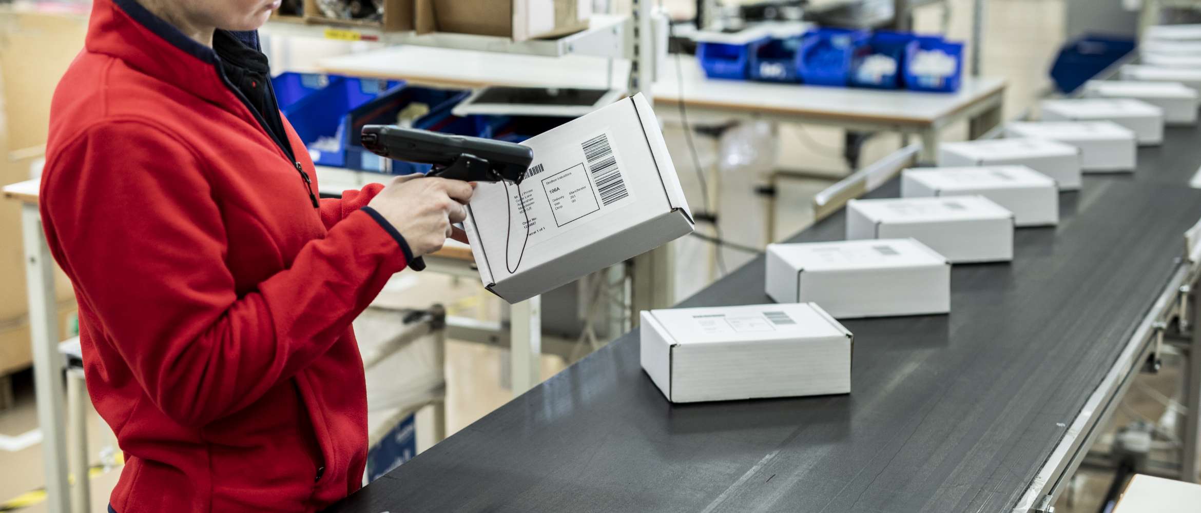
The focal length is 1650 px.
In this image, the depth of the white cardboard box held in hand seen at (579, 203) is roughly 2029 mm.
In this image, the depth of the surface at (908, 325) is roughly 2387 mm.
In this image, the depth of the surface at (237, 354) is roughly 1785 mm.
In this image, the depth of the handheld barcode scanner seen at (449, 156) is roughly 1924 mm.
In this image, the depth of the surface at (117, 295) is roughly 1752 mm.
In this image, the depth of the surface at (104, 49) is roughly 1804 mm.
